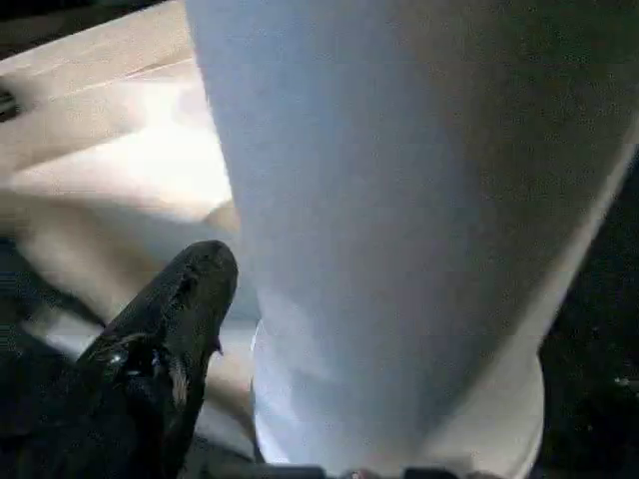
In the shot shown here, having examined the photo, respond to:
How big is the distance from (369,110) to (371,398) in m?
0.049

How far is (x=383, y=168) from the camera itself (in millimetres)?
47

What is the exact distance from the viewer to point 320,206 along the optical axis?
52 millimetres

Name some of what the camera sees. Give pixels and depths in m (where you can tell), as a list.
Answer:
- thick white leg (399, 219): 0.050 m
- pale tabletop (120, 151)

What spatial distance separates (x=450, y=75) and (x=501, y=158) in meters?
0.012

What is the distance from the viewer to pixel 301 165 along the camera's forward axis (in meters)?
0.050

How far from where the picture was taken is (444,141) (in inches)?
1.76

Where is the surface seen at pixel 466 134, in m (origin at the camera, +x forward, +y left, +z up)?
(0.044, -0.017, 0.012)

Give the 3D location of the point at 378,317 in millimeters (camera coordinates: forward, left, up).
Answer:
(59, -9, -11)

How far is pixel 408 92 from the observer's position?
4.2 centimetres

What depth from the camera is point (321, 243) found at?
55 mm

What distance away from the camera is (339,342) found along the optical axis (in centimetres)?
6.2

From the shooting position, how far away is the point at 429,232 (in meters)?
0.051
